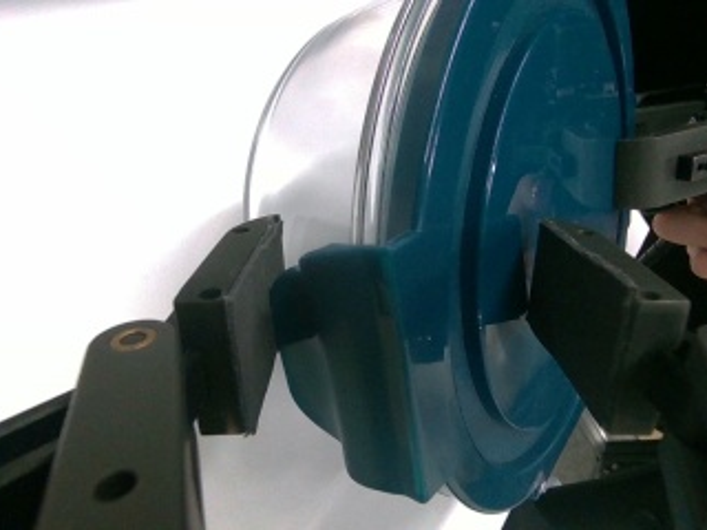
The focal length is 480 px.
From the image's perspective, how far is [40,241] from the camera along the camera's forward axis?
5.52 inches

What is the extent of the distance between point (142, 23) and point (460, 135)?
0.153 m

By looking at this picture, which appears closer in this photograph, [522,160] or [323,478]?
[522,160]

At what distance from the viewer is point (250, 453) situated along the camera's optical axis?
154 millimetres

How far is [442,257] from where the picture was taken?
0.289 ft

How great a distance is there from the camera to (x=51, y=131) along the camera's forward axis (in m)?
0.152

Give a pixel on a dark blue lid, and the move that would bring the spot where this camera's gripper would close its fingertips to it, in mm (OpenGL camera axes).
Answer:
(507,221), offset (17, 16, 9)

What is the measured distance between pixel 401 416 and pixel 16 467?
0.058 m

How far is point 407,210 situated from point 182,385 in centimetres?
4.8

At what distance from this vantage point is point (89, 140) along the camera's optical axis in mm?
158

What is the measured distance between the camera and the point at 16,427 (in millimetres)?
68

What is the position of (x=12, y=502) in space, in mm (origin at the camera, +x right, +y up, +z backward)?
(-44, -31, -64)

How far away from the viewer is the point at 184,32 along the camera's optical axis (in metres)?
0.194

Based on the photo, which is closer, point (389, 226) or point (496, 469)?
point (389, 226)

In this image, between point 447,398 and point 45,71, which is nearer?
point 447,398

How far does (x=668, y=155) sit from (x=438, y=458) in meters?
0.123

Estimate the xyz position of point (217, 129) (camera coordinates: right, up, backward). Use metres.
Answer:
(-0.052, 0.053, -0.188)

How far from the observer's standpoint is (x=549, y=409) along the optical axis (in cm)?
15.0

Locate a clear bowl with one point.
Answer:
[317,179]
